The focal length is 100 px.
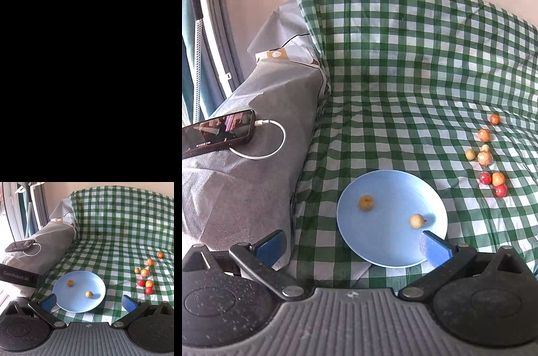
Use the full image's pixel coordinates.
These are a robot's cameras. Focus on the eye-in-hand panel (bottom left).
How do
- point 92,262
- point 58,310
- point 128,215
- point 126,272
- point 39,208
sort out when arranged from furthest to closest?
point 39,208 → point 128,215 → point 92,262 → point 126,272 → point 58,310

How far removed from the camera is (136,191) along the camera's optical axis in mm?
471

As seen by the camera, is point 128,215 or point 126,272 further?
point 128,215

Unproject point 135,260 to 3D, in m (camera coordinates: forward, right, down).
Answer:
(0.508, 0.268, -0.051)

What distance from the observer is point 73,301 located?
0.34 metres

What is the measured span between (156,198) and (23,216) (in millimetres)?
1148

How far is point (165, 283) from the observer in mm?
361

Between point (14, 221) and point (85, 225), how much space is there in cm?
83.0

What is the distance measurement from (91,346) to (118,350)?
0.044 feet

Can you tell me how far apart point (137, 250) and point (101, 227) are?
0.29 metres

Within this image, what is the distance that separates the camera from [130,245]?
0.63m

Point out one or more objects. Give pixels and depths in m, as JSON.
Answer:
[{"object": "phone", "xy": [20, 245], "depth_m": 0.365}, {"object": "grey covered armrest", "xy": [47, 246], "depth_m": 0.439}, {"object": "light blue plate", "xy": [63, 289], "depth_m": 0.383}]

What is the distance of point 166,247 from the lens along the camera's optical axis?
0.55 metres

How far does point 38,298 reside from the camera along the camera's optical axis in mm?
350

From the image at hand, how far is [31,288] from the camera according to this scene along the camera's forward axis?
0.33 m

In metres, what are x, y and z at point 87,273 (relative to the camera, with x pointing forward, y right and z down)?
(0.426, 0.001, 0.019)

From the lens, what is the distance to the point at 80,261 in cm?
53.0

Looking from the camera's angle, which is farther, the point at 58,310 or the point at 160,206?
the point at 160,206
